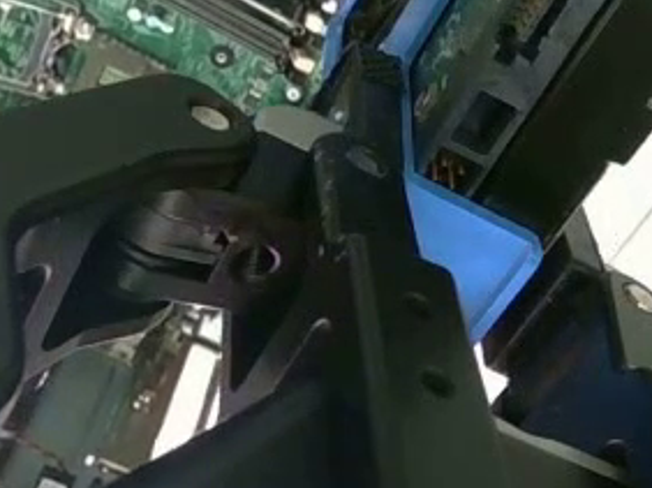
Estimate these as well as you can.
The real-world distance between the spot at pixel x=232, y=371 and the spot at pixel x=609, y=72 is approximately 5.9 centimeters.
Between the spot at pixel x=301, y=445 and the spot at pixel x=408, y=38, the one more in the foreground is the spot at pixel x=301, y=445.
The vector from the spot at pixel x=301, y=445 to the spot at pixel x=408, y=38 has a length of 9.1 centimeters.
Between the spot at pixel x=408, y=56 and the spot at pixel x=648, y=75, the one closer to the camera is the spot at pixel x=648, y=75.
The distance between the lens and the spot at pixel x=609, y=72 is 11.0 centimeters.
The spot at pixel x=232, y=371 has a depth from the camera of 11.2 centimeters.
